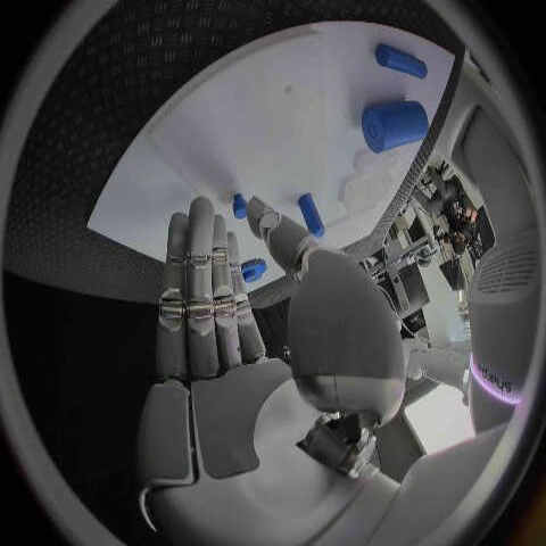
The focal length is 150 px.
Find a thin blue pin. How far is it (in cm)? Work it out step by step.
Location: (312, 216)
Endpoints: (303, 196), (319, 236)
Size in pixels = sqrt((319 - 303)^2 + (236 - 196)^2) = 43 px
True size: about 3.9 cm
Depth = focal length * true size / size in pixels = 150 * 3.9 / 43 = 13.6 cm
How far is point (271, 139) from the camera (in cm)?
9.5
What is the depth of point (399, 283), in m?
0.980
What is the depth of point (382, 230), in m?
0.391
